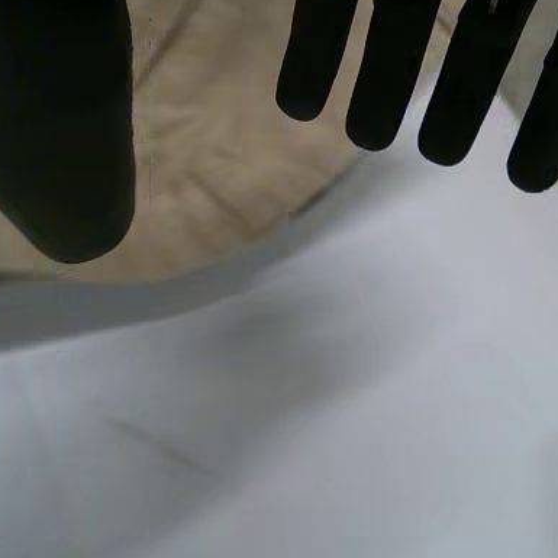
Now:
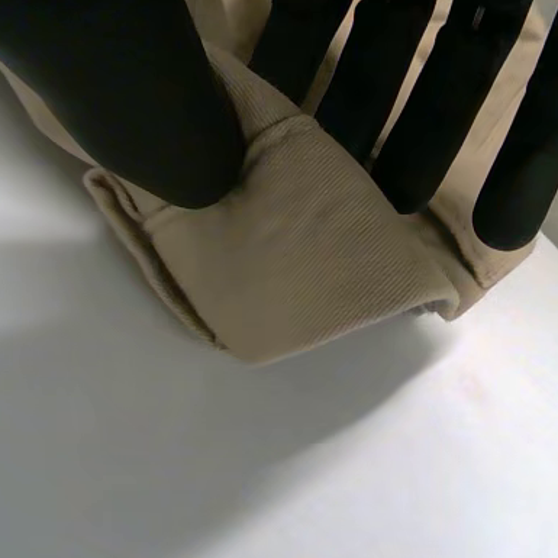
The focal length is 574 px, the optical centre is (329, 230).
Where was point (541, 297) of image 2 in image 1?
[520, 216]
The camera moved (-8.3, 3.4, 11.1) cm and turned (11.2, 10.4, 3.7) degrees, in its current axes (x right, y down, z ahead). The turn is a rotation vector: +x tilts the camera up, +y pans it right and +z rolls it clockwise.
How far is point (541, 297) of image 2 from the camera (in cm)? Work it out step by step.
Same point in image 1: (520, 216)
Lens distortion: small
Without the rotation = (520, 216) rotated by (-11.2, -10.4, -3.7) degrees = (413, 319)
Parallax in x = 413 - 541 = -128 px
Pixels from centre = 413 - 329 = 84 px
Depth = (focal length * move right - pixels from centre * move ahead) / parallax = (574 * (-8.3) - 84 * 11.1) / (-128) = (-4764.2 - 932.4) / (-128) = -5696.6 / (-128) = 44.5 cm
